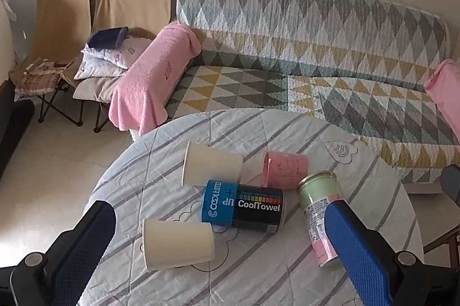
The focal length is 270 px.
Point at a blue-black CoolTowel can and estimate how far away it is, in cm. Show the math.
Location: (229, 205)
Opposite edges: (203, 201), (282, 212)
Size in the image = √((282 - 203)² + (212 - 201)²) = 80 px
Real size ≈ 10.6 cm
Depth = focal length × real size / size in the image = 270 × 10.6 / 80 = 35.8 cm
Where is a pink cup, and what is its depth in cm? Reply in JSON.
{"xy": [283, 170], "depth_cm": 38.4}
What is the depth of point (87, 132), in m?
1.579
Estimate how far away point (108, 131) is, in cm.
158.0
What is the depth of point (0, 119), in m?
1.282
